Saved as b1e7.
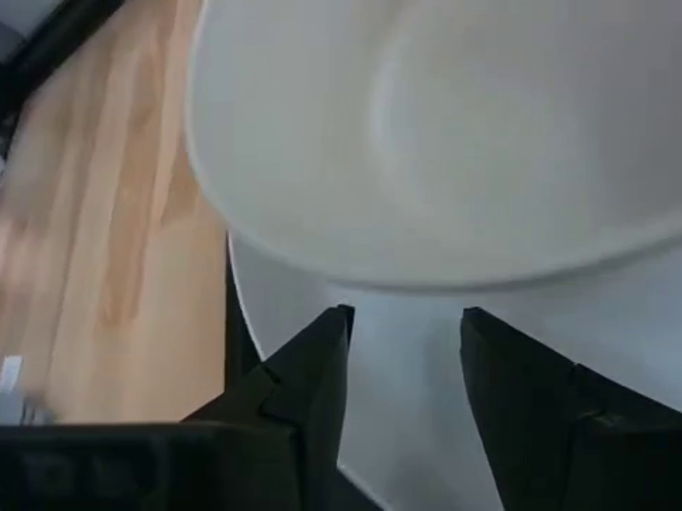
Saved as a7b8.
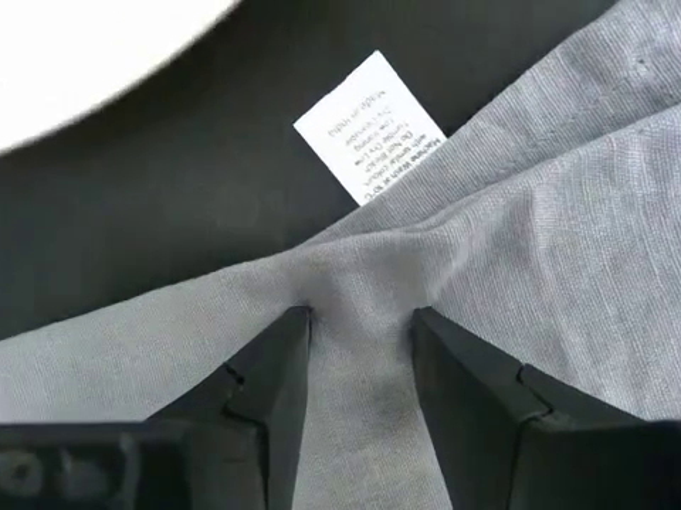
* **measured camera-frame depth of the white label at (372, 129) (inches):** 4.0
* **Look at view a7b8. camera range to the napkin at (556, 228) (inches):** 3.9
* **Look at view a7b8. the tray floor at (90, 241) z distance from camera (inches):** 4.3
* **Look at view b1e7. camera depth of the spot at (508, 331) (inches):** 3.5
